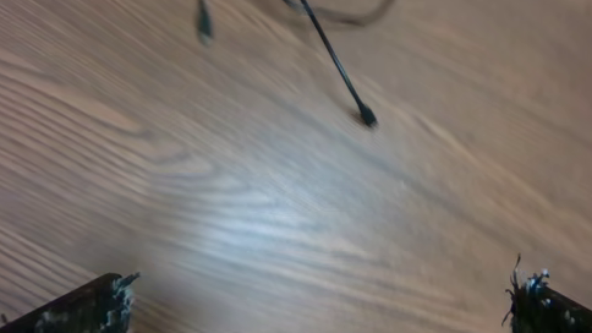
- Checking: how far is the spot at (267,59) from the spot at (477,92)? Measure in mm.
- about 254 millimeters
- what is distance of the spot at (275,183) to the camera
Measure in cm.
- about 37.9 centimeters
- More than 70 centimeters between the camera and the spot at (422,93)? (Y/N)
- N
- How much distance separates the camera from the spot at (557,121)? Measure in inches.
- about 19.1 inches
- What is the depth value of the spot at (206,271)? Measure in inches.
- about 13.8 inches
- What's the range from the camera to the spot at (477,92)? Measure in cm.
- about 45.8 centimeters
